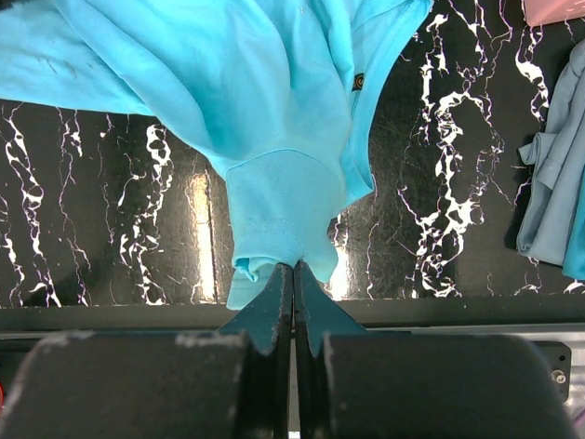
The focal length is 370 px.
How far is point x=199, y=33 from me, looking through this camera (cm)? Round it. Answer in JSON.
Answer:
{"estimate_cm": 36}
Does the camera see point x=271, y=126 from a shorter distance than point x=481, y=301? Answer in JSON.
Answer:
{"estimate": true}
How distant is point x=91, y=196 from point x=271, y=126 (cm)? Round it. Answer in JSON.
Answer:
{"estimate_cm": 24}
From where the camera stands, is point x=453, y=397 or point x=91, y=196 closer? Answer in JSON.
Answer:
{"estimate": "point x=453, y=397"}
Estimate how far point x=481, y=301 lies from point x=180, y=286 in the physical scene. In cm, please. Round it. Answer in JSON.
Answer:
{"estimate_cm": 34}
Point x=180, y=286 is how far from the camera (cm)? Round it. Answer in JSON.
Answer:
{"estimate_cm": 42}
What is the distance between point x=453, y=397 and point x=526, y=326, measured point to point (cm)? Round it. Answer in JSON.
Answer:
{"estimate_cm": 46}
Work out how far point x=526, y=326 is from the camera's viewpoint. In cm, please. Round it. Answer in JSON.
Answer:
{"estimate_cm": 40}
